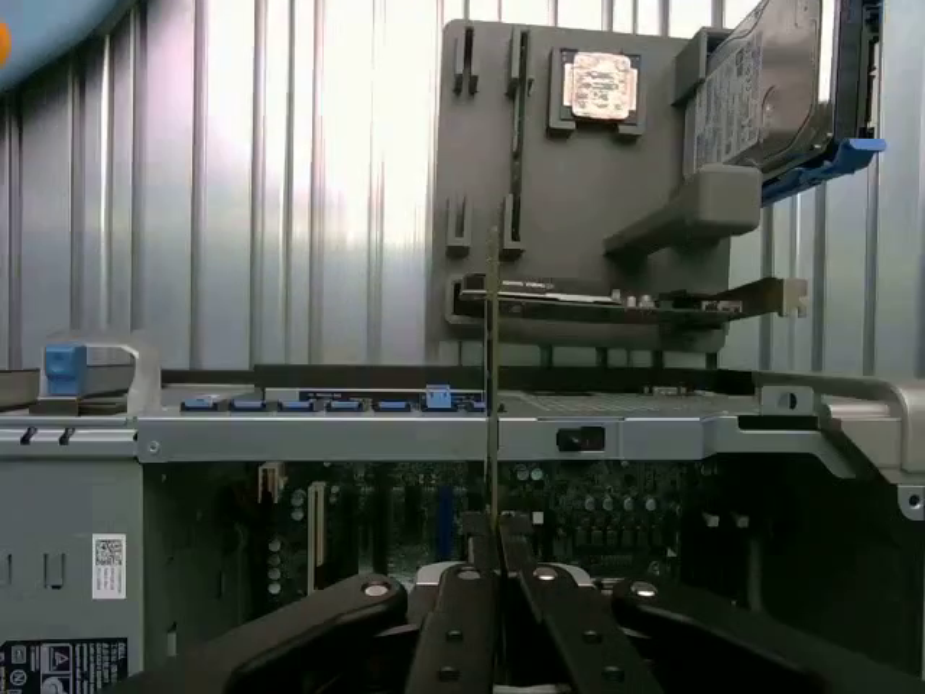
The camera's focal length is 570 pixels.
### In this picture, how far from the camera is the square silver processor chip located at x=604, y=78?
37.4 cm

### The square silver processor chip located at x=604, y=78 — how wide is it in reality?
4.4 cm

